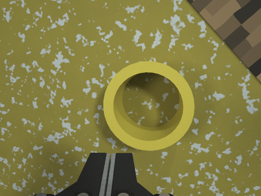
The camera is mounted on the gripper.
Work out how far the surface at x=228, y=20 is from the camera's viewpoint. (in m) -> 0.224 m from the camera.
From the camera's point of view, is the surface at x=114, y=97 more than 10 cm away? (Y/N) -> Y
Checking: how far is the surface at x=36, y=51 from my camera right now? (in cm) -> The surface at x=36, y=51 sits about 27.1 cm away.
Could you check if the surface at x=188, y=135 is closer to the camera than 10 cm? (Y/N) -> N
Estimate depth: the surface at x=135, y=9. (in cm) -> 24.0 cm or so.
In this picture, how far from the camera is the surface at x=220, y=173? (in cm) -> About 25.8 cm from the camera.
